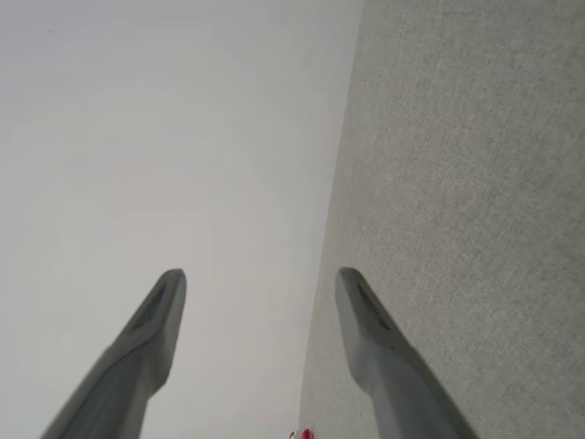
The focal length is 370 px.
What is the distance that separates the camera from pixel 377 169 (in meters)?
0.296

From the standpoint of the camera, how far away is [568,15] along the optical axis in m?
0.135

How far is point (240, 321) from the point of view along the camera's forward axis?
26.50 inches

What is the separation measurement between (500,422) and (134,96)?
1.643 feet

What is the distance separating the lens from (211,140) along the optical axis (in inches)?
20.62

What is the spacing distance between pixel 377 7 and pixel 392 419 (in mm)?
311

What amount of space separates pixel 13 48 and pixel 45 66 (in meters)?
0.040

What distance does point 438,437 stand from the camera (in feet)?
0.224

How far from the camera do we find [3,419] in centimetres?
65.9

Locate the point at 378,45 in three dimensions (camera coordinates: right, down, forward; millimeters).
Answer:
(67, -137, 297)

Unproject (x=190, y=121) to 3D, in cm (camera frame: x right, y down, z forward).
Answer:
(-14.5, -13.8, 50.5)

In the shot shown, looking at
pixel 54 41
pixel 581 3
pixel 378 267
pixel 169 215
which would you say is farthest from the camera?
pixel 169 215

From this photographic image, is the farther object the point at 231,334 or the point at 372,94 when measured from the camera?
the point at 231,334

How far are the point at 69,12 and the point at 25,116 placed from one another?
146mm

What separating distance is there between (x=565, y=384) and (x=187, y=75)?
19.09 inches

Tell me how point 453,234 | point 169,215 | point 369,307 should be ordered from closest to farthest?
point 369,307 → point 453,234 → point 169,215

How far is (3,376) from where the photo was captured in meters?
0.615

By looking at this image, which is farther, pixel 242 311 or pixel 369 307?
pixel 242 311

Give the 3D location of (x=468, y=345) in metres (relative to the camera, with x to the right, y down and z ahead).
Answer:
(0.088, 0.064, 0.198)

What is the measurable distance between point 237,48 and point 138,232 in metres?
0.309

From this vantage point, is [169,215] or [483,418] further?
[169,215]

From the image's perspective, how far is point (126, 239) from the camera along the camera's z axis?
0.558 metres

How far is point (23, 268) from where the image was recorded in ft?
1.770
